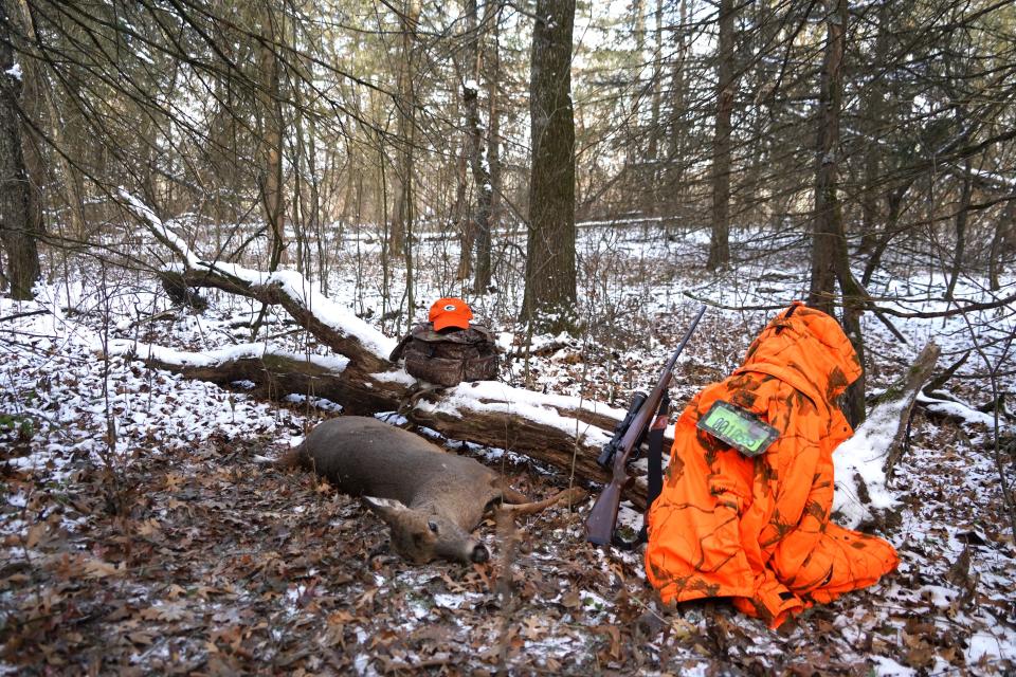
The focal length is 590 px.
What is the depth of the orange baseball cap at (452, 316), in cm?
496.9
